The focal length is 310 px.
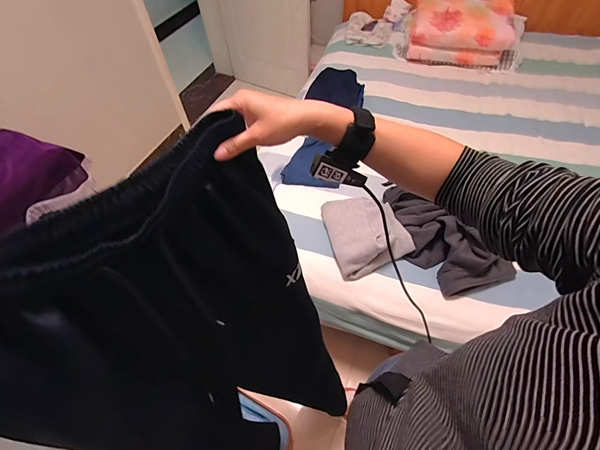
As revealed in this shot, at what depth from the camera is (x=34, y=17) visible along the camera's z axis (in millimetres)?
1610

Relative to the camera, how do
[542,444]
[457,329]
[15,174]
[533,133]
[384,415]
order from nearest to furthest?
1. [542,444]
2. [384,415]
3. [457,329]
4. [15,174]
5. [533,133]

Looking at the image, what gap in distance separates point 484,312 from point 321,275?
1.620 ft

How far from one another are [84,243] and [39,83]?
2.189m

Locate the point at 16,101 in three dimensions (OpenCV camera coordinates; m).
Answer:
(-1.635, -0.714, 1.813)

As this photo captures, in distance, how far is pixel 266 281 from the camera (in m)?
0.490

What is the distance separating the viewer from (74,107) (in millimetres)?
2014

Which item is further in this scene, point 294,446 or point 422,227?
point 294,446

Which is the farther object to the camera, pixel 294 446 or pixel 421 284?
pixel 294 446

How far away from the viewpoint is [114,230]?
313 millimetres

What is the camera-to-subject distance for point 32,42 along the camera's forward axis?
1681mm

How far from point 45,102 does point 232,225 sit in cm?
221.7

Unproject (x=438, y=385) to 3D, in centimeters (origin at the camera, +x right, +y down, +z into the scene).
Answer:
(13.5, 15.7, 30.7)

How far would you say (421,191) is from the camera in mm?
398

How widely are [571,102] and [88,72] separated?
2.615 m

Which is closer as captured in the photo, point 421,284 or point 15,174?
point 421,284

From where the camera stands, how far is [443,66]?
1697 millimetres

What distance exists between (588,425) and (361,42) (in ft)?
6.905

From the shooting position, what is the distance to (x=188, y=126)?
94.26 inches

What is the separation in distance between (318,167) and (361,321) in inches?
30.52

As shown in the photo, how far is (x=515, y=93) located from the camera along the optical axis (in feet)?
4.859

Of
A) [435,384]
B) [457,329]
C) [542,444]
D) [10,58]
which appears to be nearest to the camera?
[542,444]

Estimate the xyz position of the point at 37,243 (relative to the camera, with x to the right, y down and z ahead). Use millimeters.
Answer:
(-222, 16, 266)
